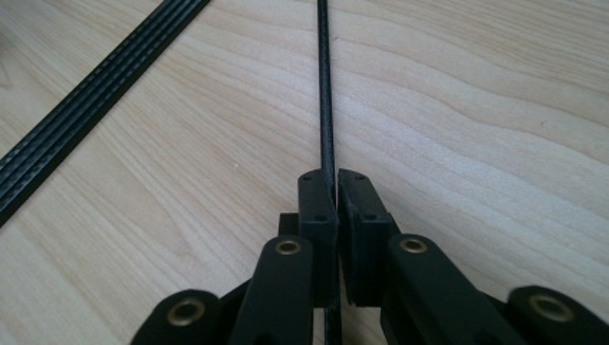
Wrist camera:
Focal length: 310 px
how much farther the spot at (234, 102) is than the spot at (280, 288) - 8.4 cm.
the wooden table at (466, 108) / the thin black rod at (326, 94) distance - 5.6 cm.
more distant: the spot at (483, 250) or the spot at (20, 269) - The spot at (20, 269).
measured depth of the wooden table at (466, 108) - 12.3 cm.
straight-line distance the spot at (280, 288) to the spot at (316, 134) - 8.2 cm.
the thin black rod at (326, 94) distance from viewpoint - 13.2 cm.
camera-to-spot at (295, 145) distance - 12.9 cm.
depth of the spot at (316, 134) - 12.9 cm.
